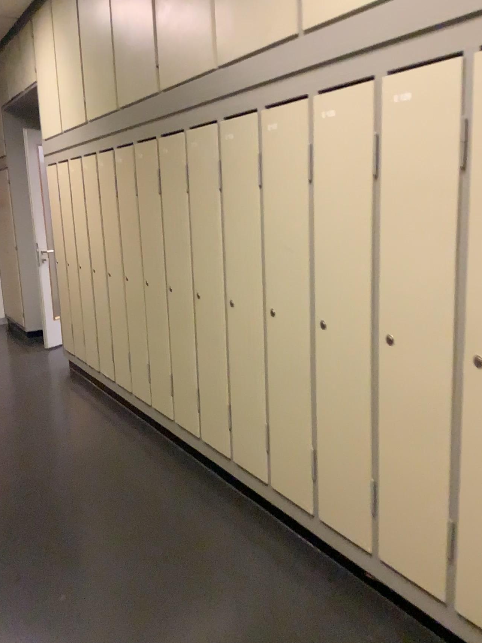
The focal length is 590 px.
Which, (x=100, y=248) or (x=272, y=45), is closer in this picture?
(x=272, y=45)

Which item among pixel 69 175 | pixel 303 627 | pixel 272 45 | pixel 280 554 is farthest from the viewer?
pixel 69 175

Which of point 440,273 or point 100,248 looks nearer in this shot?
point 440,273

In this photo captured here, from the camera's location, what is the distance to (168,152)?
122 inches

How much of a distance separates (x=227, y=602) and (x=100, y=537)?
2.32ft

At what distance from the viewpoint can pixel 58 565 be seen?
2.37 meters

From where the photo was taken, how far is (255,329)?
100 inches

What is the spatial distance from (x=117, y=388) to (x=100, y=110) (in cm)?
190

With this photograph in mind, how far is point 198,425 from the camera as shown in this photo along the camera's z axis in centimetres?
317

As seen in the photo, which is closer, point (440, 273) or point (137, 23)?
point (440, 273)

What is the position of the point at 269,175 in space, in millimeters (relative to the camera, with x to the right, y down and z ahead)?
(111, -572, 2315)

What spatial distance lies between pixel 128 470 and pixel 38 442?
2.53 feet

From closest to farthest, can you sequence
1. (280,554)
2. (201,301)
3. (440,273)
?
1. (440,273)
2. (280,554)
3. (201,301)

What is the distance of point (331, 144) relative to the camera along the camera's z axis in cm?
199

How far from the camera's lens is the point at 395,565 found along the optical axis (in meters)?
2.01

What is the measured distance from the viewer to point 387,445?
1.96 metres

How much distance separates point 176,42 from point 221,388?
1.67 metres

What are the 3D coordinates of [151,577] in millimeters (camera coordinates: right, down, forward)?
(-342, 974, 2279)

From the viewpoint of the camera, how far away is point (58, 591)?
2214 millimetres

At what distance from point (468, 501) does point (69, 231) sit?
3960 millimetres

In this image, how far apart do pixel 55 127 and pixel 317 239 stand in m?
3.34

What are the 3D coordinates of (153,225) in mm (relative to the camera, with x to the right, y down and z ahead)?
(-489, -539, 3327)

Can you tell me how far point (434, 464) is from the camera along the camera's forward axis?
1.78 meters
